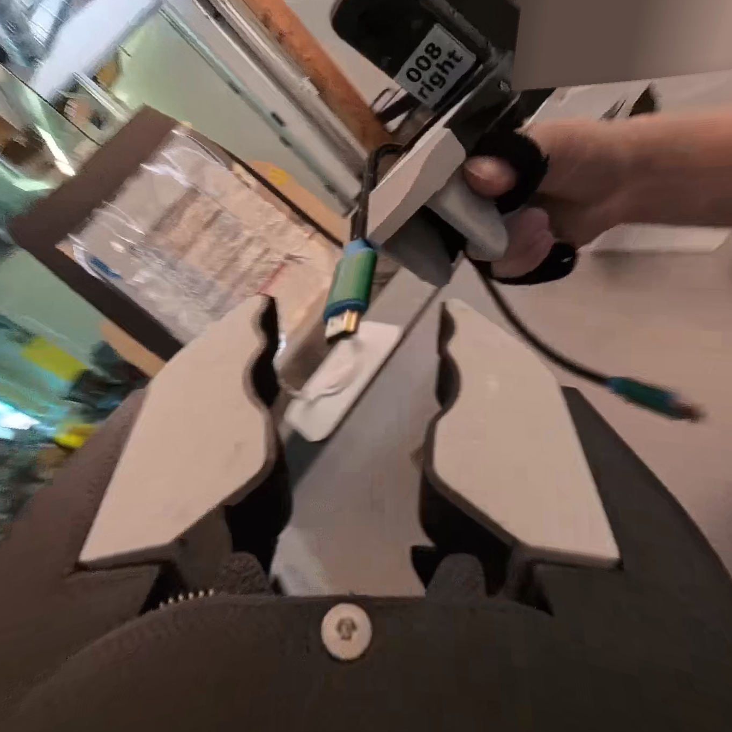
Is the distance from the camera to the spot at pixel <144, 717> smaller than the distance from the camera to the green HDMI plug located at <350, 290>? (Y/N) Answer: Y.
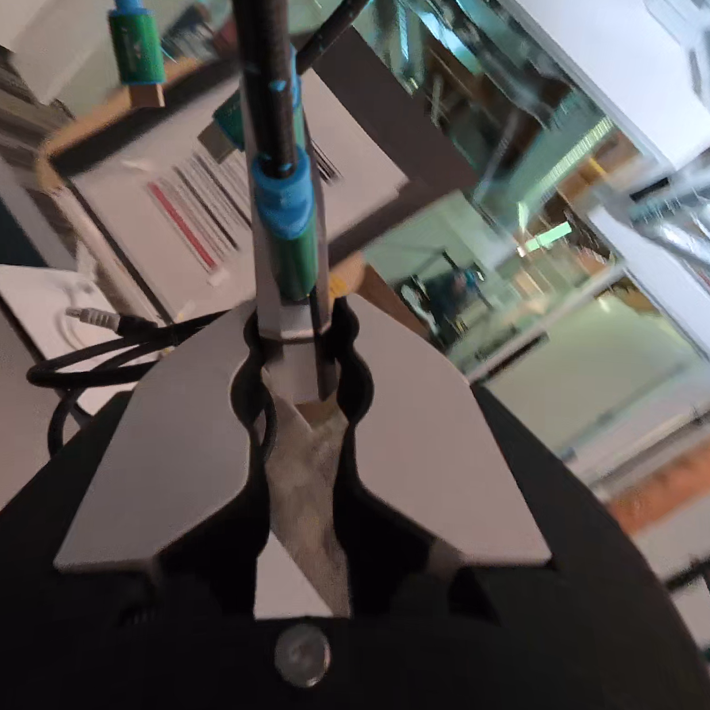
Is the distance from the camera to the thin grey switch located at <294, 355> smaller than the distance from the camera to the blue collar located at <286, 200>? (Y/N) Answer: N.
